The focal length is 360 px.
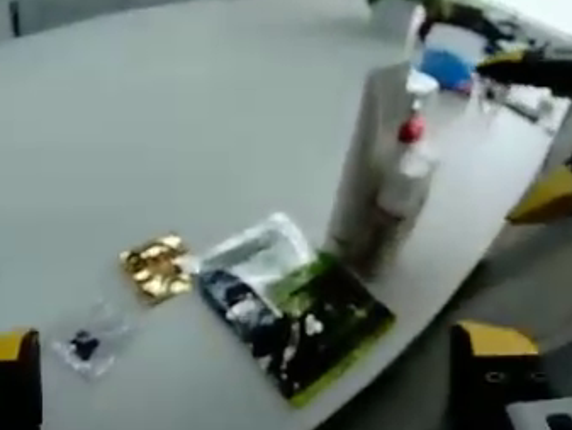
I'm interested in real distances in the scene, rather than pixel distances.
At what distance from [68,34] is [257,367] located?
0.97 metres

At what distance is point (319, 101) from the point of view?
57.0cm

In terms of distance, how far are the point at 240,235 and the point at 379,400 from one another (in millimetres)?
197

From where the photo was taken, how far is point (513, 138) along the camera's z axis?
1.915 feet

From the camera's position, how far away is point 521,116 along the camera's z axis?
678mm

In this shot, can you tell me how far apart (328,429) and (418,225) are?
0.782ft

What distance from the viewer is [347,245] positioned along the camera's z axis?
308 millimetres

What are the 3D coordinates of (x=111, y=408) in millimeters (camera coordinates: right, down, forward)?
(-117, 142, 208)

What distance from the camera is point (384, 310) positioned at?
11.74 inches

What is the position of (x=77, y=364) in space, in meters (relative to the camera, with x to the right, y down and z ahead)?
(-0.153, 0.119, 0.224)

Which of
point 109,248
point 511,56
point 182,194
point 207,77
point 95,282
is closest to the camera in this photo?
point 511,56

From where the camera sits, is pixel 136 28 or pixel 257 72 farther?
pixel 136 28

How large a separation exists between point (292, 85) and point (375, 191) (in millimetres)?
395

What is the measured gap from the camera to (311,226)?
364 mm

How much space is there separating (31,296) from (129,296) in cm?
9.4

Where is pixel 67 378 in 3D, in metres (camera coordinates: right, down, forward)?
(-0.157, 0.128, 0.214)

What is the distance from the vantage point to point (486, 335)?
0.10 meters

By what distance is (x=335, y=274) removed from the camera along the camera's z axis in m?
0.32

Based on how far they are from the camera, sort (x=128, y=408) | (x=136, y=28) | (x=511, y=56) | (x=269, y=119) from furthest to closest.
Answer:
(x=136, y=28)
(x=269, y=119)
(x=511, y=56)
(x=128, y=408)

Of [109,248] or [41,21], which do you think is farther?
[41,21]

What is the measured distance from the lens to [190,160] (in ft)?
1.37

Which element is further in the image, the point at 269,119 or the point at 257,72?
the point at 257,72

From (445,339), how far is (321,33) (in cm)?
84.3
